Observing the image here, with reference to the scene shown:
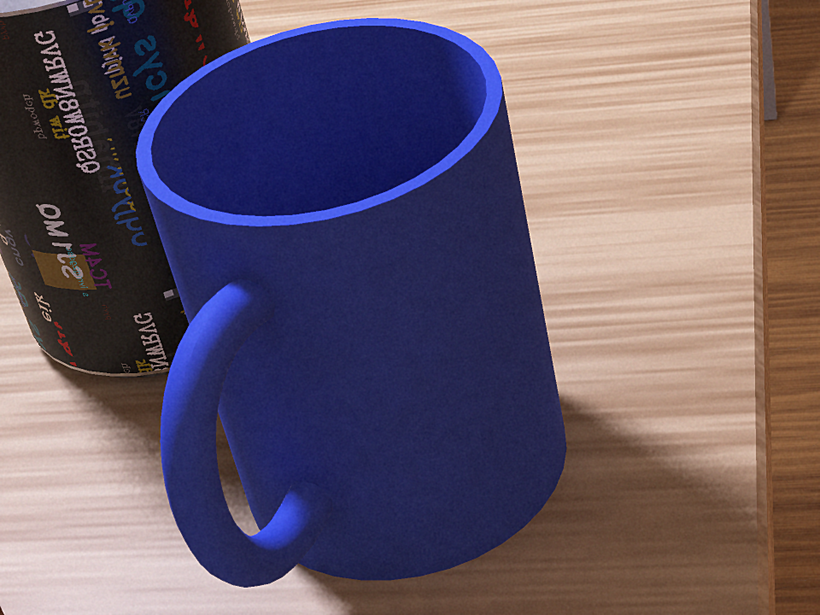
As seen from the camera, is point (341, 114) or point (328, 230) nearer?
point (328, 230)

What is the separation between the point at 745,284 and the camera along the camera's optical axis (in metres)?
0.445

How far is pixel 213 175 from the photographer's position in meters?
0.392

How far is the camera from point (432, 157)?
40.2 cm

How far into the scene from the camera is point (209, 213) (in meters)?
0.342

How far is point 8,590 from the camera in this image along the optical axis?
1.342 ft

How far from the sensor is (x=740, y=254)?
454 millimetres

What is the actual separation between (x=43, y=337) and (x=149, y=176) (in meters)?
0.120

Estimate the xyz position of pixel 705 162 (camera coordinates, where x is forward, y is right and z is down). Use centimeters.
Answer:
(48.7, 7.8, -3.8)

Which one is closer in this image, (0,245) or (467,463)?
(467,463)

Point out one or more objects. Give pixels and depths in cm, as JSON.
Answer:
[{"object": "mug", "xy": [351, 306], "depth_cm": 34.5}]

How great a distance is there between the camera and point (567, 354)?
437 millimetres

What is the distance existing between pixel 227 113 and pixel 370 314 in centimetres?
6.8

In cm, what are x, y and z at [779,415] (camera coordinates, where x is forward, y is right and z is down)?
(146.9, 29.2, 8.5)

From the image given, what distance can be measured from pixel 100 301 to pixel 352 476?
0.099m

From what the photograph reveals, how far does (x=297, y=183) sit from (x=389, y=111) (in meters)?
0.027

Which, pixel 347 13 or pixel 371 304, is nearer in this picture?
pixel 371 304

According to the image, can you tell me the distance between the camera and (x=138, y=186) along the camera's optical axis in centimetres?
42.2
